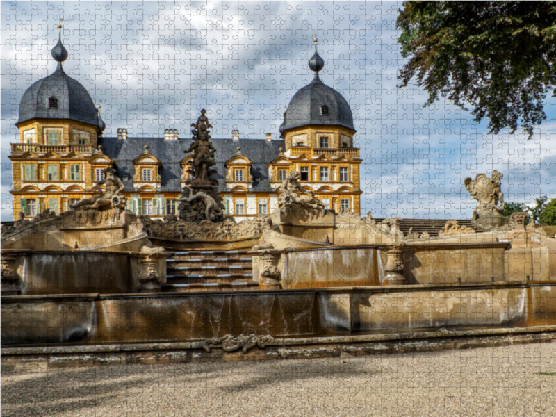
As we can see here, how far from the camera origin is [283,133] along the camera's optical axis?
77.2 m

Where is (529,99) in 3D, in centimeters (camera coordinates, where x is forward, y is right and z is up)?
(1745, 874, 380)

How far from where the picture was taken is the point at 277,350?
31.1 feet

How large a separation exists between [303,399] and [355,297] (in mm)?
4768

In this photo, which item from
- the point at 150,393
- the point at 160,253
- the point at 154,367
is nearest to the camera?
the point at 150,393

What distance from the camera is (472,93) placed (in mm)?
17734

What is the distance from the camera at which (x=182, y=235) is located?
19.7 meters

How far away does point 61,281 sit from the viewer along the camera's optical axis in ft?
43.5

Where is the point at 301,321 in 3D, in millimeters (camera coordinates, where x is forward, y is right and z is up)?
(11102, 529, -2493)

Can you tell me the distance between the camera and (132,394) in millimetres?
6992

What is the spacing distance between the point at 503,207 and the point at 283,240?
1476 centimetres

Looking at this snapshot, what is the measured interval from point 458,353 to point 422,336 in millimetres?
788

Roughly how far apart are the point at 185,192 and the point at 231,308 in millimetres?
12426

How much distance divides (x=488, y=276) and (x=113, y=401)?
1127 cm

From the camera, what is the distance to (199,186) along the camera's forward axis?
22297mm

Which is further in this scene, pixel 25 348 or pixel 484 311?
pixel 484 311

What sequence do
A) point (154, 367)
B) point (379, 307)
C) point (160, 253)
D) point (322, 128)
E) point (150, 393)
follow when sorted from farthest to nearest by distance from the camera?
point (322, 128)
point (160, 253)
point (379, 307)
point (154, 367)
point (150, 393)

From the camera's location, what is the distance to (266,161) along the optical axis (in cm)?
7900

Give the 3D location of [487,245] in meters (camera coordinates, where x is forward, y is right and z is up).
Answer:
(14.23, 5.93, -1.05)

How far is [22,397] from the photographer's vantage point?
7035mm

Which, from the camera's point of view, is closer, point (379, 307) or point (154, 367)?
point (154, 367)

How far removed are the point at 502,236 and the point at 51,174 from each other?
215 ft

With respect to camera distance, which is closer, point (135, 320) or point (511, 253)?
point (135, 320)
